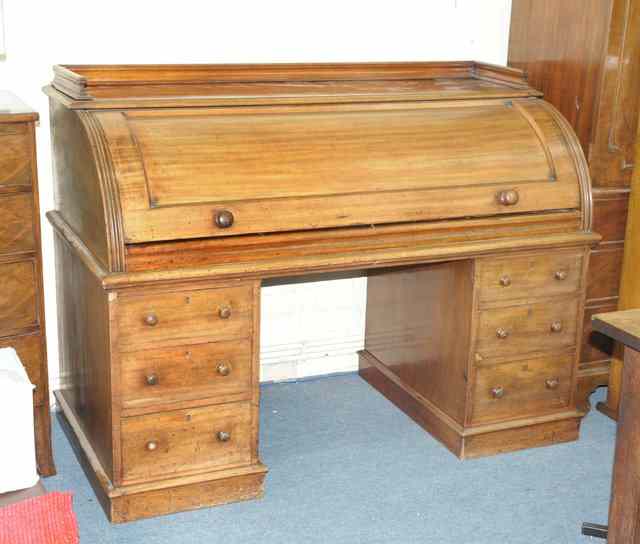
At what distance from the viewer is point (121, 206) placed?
2.71m

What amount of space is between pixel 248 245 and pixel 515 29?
1.69m

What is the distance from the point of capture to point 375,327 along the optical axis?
401 cm

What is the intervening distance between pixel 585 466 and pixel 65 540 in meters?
1.97

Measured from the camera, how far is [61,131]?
312 centimetres

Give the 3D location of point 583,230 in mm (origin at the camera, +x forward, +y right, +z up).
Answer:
(3365, 908, 143)

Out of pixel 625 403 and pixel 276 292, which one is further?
pixel 276 292

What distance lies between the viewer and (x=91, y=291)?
9.75 feet

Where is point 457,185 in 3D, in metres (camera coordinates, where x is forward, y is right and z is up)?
(3.16, 0.45, 0.28)

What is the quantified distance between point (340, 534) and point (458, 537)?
359mm

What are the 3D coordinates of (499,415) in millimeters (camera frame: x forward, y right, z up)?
(3453, 635, -507)

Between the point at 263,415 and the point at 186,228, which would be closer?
the point at 186,228

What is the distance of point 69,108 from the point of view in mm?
2936

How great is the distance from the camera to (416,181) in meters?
3.11

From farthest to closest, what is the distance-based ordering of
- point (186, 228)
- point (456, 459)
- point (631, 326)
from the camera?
point (456, 459), point (186, 228), point (631, 326)

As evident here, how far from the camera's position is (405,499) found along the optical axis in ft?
10.4

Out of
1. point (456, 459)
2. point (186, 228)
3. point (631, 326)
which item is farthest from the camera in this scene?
point (456, 459)

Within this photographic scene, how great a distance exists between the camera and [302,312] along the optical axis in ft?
13.1

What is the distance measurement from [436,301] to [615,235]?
76cm

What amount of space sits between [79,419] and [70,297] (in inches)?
17.1

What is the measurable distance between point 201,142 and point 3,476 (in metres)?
1.09

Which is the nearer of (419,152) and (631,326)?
(631,326)

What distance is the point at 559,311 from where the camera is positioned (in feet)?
11.2
